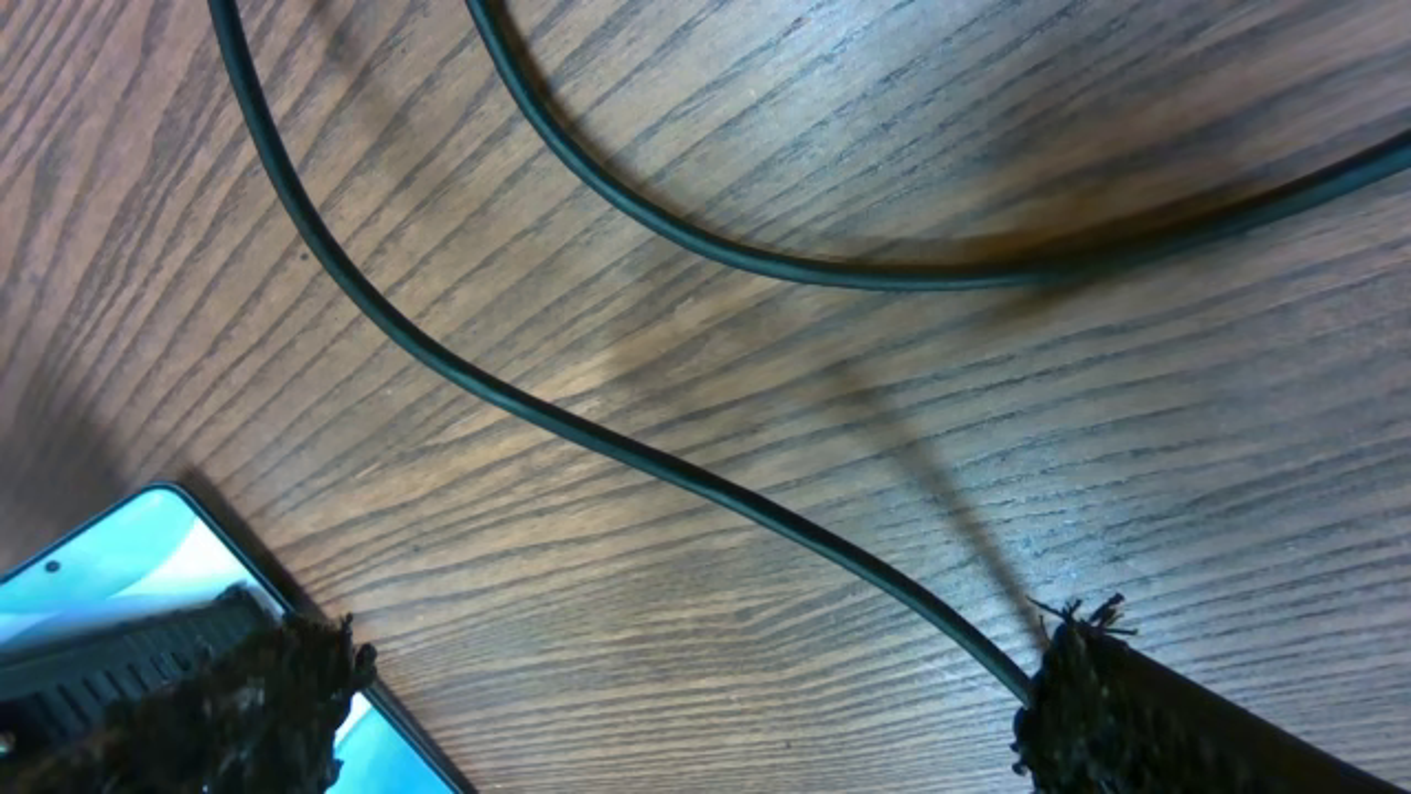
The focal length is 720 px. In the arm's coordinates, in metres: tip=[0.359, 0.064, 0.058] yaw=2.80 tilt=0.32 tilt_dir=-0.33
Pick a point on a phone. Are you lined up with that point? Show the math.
Phone: pixel (148, 561)
Where the gripper would land: (799, 430)
Gap right in the picture ≈ -0.208 m
Gap up in the picture ≈ -0.075 m
Picture right, in the arm's axes = (cos(yaw), sin(yaw)) = (cos(2.80), sin(2.80)) = (-0.942, 0.335)
Picture up, in the arm's axes = (-sin(yaw), cos(yaw)) = (-0.335, -0.942)
Move = gap right * picture right + gap up * picture up = -0.208 * (-0.942, 0.335) + (-0.075) * (-0.335, -0.942) = (0.221, 0.001) m
New position = tip + move = (0.359, 0.064) + (0.221, 0.001) = (0.580, 0.065) m
Length of the move = sqrt(0.221^2 + 0.001^2) = 0.221 m
Lined up (within 0.02 m)? 0.221 >= 0.02, so no
